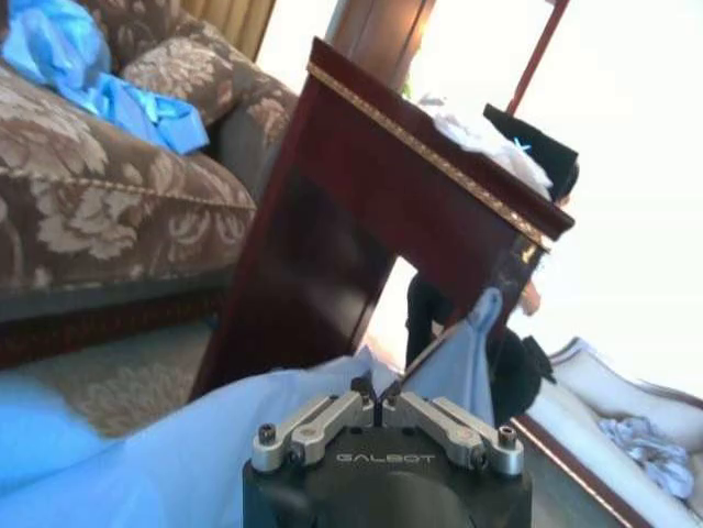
closest between point column 603, row 496 and point column 116, row 362:
Point column 116, row 362
camera-to-point column 599, row 250 distance:
8 feet
line length point column 483, row 197 to point column 599, row 250:
8 feet
point column 483, row 197 distance to camera:
2 feet
farther from viewpoint point column 649, row 504 vs point column 598, row 235:
Point column 598, row 235
point column 116, row 362 → point column 598, row 235 length:
9 feet
camera-to-point column 622, row 107 distance:
8 feet
range point column 649, row 504 to point column 622, row 107:
6 feet
